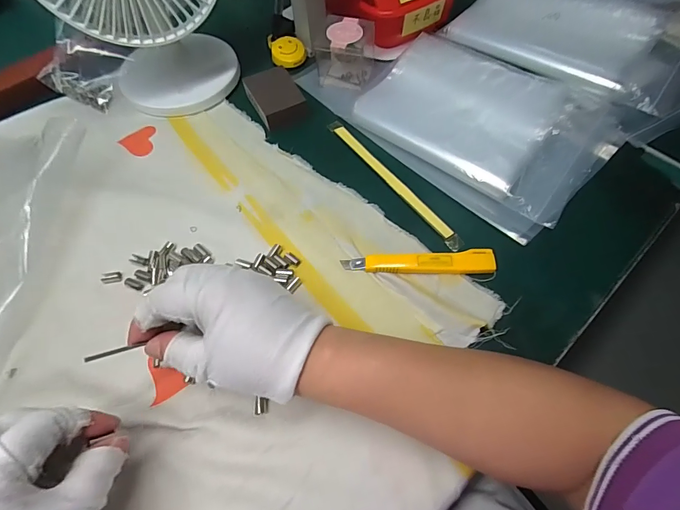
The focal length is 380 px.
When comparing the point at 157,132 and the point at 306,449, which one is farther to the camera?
the point at 157,132

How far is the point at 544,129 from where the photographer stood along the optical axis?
37.1 centimetres

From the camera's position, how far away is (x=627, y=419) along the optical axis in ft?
0.739

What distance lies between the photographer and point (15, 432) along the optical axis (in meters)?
0.212

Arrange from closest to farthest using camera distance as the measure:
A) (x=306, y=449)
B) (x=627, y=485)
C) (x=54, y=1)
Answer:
(x=627, y=485)
(x=306, y=449)
(x=54, y=1)

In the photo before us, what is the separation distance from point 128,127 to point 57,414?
0.323m

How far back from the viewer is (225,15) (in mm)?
605

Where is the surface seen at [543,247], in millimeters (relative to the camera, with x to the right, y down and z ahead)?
(190, -7, 345)

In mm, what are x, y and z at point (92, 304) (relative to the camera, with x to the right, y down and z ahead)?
(-209, 42, 343)

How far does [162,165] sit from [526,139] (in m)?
0.373

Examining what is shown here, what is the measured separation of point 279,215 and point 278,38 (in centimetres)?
25.9

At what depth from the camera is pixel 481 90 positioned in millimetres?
411

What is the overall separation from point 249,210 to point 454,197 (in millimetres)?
201

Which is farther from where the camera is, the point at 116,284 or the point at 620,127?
the point at 620,127

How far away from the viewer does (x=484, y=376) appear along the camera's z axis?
234 millimetres

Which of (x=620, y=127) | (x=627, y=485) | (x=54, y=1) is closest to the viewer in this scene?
(x=627, y=485)

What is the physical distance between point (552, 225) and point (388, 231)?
148mm

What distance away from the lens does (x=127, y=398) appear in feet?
0.983

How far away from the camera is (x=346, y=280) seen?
13.20 inches

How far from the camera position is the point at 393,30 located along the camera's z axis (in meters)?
0.466

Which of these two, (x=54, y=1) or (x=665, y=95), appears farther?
(x=665, y=95)

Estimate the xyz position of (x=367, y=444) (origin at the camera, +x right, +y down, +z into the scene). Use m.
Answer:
(0.020, 0.134, 0.270)

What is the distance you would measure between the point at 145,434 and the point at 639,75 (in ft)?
1.958
